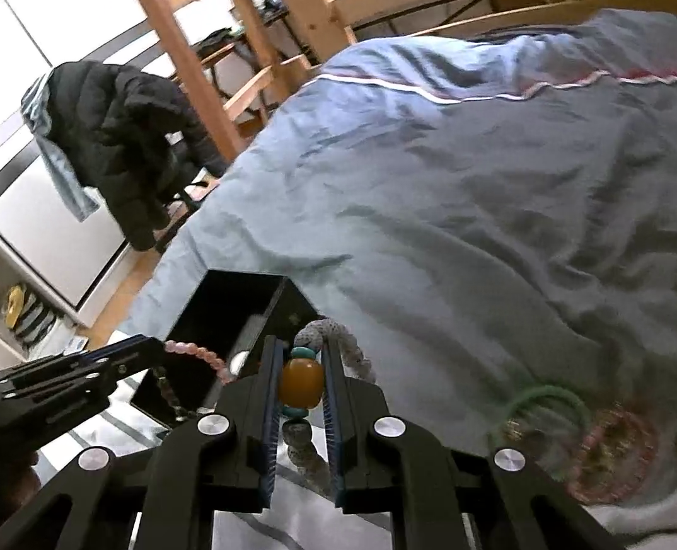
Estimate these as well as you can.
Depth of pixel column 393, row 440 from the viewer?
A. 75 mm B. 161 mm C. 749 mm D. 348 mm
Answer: A
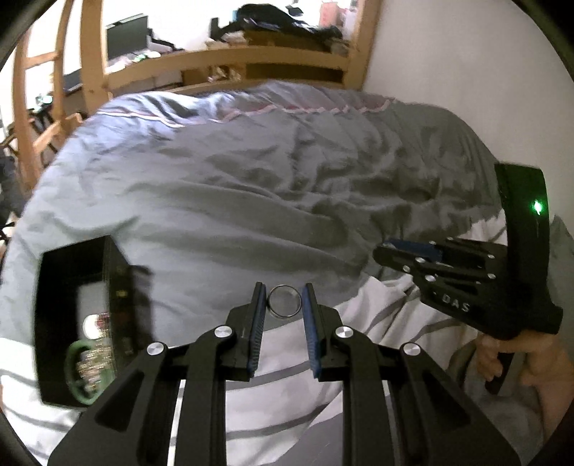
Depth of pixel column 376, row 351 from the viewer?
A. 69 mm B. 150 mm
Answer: A
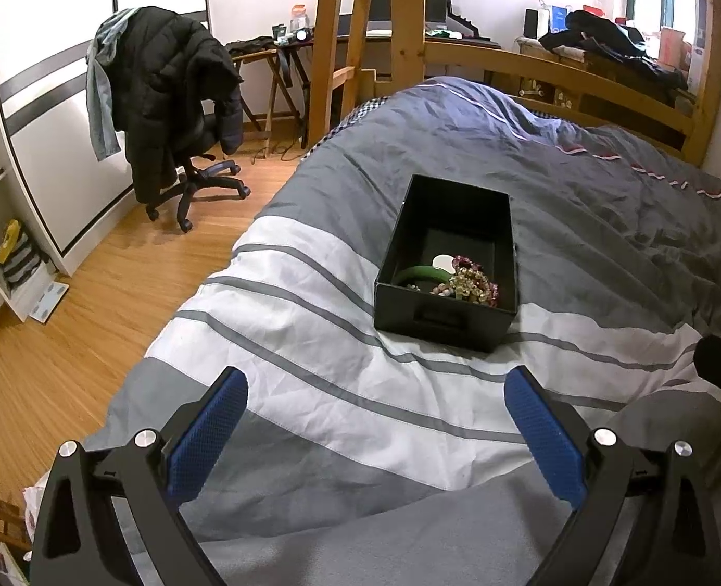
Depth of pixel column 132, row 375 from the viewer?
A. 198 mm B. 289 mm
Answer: A
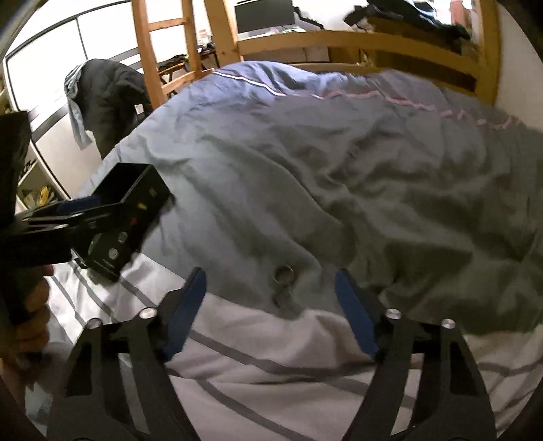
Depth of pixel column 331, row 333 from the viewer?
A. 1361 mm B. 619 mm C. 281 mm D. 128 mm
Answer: D
